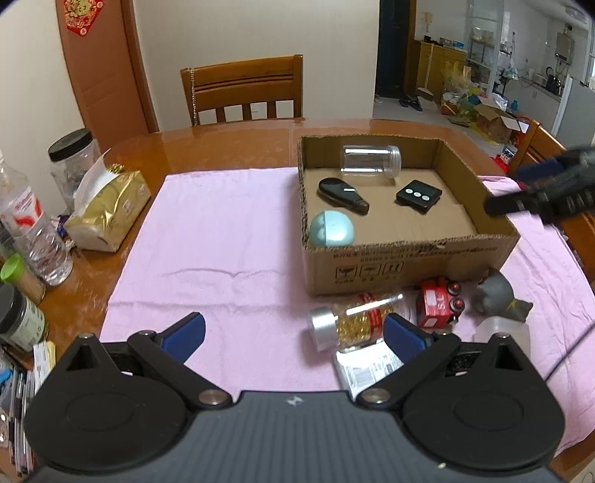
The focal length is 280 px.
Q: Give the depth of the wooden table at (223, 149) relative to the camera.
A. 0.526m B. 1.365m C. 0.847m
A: A
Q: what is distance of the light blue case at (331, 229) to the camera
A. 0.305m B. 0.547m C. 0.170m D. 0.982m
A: A
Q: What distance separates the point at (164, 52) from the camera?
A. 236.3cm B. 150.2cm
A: B
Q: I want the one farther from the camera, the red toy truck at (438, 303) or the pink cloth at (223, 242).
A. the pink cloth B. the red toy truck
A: A
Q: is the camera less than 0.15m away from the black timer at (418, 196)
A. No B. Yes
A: A
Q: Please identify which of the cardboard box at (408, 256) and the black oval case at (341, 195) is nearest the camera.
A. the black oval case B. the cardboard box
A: B
